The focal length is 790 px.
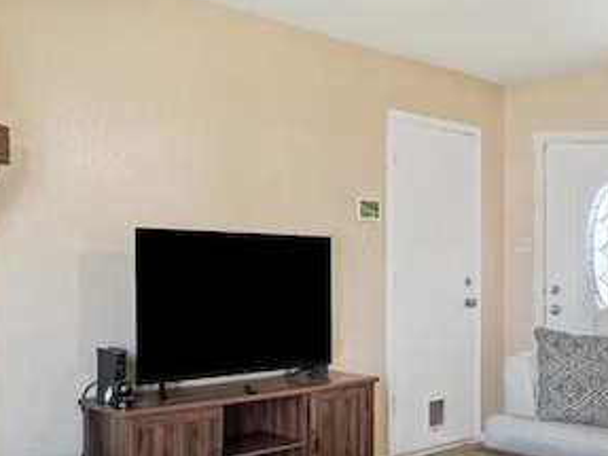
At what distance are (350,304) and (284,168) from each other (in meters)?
0.84

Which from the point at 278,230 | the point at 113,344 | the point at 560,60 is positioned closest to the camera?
the point at 113,344

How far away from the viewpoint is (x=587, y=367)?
3.53 meters

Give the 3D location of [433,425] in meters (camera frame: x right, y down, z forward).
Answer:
(0.79, 1.21, 4.74)

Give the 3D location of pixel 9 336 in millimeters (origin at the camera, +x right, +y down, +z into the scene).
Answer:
(-1141, 424, 3083)

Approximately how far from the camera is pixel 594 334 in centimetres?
390

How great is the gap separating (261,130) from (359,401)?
1.43 meters

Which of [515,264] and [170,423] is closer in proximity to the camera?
[170,423]

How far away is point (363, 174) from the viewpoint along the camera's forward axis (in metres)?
4.48

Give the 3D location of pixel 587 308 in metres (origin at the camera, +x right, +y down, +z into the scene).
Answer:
(1.82, 0.52, 5.00)

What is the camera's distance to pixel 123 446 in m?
2.92

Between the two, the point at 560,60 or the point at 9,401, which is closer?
the point at 9,401

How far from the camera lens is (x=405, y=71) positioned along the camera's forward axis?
15.6 ft

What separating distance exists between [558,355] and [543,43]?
1871 mm

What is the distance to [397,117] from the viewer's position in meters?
4.68

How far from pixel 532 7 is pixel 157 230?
2156mm

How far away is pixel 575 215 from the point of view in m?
5.08

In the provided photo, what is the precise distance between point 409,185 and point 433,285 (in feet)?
2.06

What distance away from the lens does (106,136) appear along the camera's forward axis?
3437mm

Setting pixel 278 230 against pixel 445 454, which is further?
pixel 278 230

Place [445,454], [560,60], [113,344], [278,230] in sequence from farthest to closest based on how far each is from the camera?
[560,60] → [278,230] → [113,344] → [445,454]

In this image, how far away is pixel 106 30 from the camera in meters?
3.47

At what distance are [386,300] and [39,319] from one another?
80.9 inches
